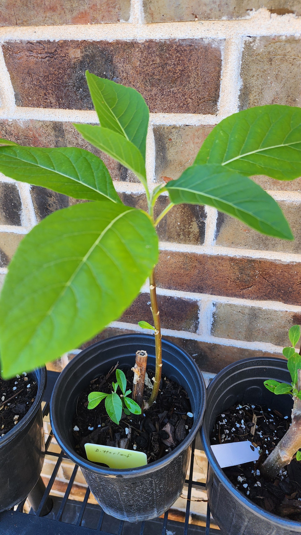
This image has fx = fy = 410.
how far away is the pot rim at (138, 468) from the plant stem at (156, 342)
A) 7.9 cm
B) 12.3 cm
C) 19.1 cm
Answer:
B
Give the depth of point (33, 68) relative to the camera.
A) 26.2 cm
B) 85.1 cm
C) 47.2 cm
D) 153.5 cm
Answer:
C
Of the plant stem at (156, 342) and point (280, 137), which has the smaller depth?
A) point (280, 137)
B) the plant stem at (156, 342)
Answer:
A
Point (56, 263) or the pot rim at (138, 468): which one is nearer the camera?
A) point (56, 263)
B) the pot rim at (138, 468)
Answer:
A
How far does point (24, 116) lie from the point of view of this shot?
A) 50.3 cm
B) 74.2 cm
C) 109.3 cm
D) 34.1 cm
Answer:
A
